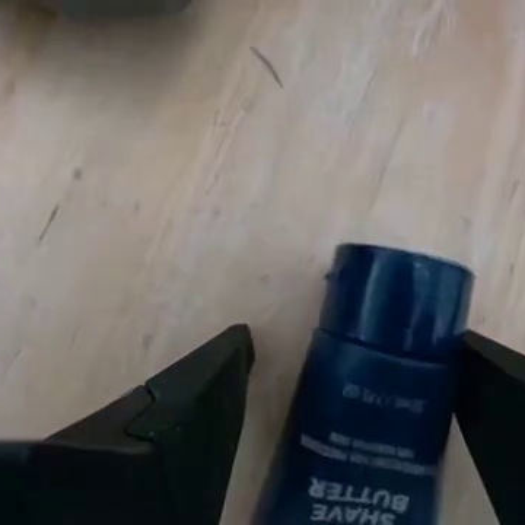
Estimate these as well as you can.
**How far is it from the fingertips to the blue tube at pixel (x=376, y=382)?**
About 1.1 inches from the blue tube at pixel (x=376, y=382).

